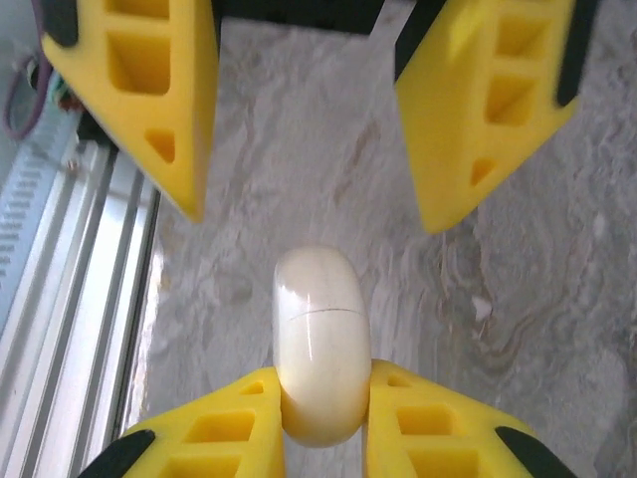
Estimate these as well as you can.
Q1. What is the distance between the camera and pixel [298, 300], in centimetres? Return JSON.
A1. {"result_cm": 8.2}

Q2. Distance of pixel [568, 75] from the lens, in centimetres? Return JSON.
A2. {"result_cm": 8.1}

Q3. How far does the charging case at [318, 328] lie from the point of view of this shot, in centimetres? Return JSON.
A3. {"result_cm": 7.8}

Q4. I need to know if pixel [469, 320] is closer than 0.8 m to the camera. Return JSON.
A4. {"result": true}

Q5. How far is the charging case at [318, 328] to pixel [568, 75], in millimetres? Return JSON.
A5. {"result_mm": 74}

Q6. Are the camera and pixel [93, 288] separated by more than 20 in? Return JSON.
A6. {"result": false}

